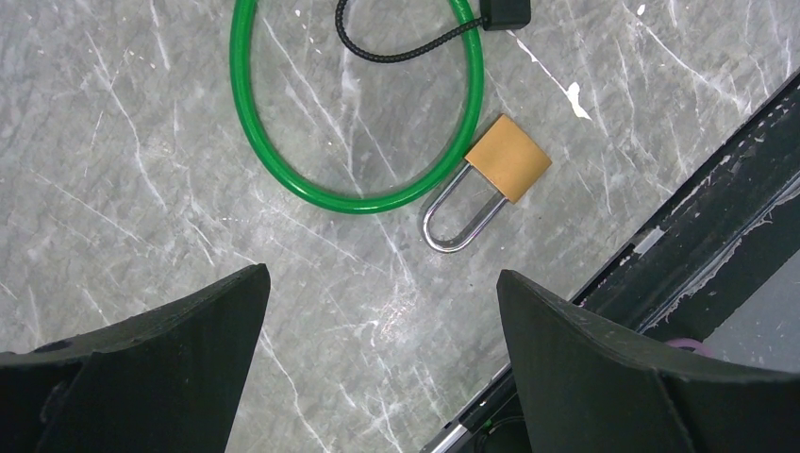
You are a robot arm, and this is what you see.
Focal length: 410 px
Not the length, the width: how wide is the brass padlock?
0.046 m
What distance is the brass padlock from the camera at?
0.312 m
I'm curious how long the brass padlock is.
0.114 m
